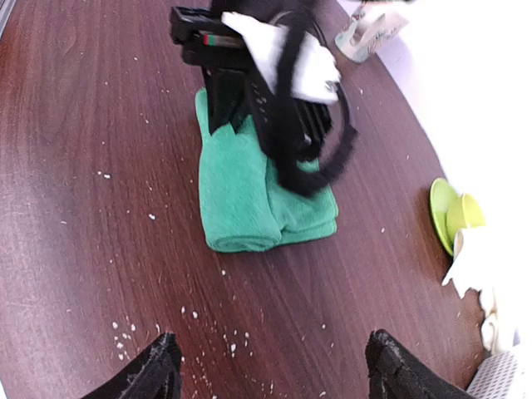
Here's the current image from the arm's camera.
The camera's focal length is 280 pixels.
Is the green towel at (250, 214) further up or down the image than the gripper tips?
up
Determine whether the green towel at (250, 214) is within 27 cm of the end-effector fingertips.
yes
